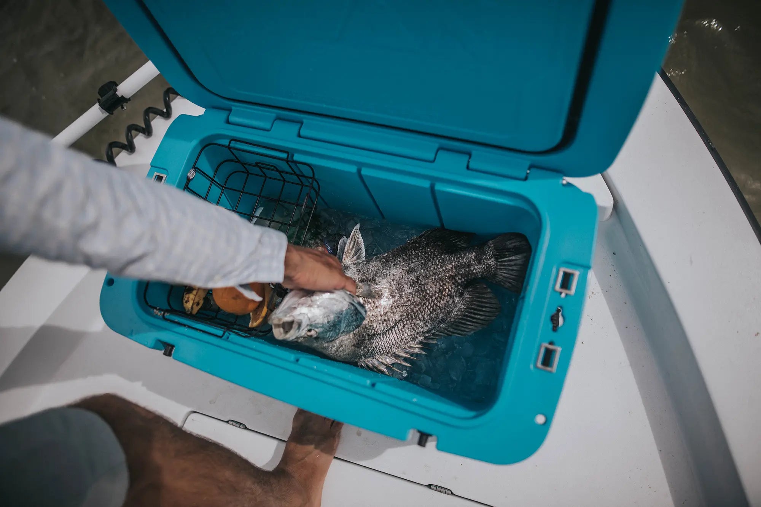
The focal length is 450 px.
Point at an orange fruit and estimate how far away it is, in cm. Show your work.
Location: (236, 299)
Opposite edges: (214, 301), (263, 294)
Apparent size = √((263 − 214)² + (301 − 294)²) = 49 px
Real size ≈ 7.4 cm
Distance from the camera = focal length × real size / apparent size = 450 × 7.4 / 49 = 68.0 cm
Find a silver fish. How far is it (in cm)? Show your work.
Location: (405, 298)
Opposite edges: (274, 336), (528, 256)
Apparent size = √((528 − 274)² + (336 − 256)²) = 266 px
Real size ≈ 43.5 cm
Distance from the camera = focal length × real size / apparent size = 450 × 43.5 / 266 = 73.6 cm
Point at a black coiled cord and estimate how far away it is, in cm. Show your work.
Location: (142, 128)
Opposite edges: (105, 161), (176, 92)
Apparent size = √((176 − 105)² + (161 − 92)²) = 99 px
Real size ≈ 19.9 cm
Distance from the camera = focal length × real size / apparent size = 450 × 19.9 / 99 = 90.5 cm
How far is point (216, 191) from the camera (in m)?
0.782
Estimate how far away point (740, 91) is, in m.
1.152
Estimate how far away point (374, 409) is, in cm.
59.2
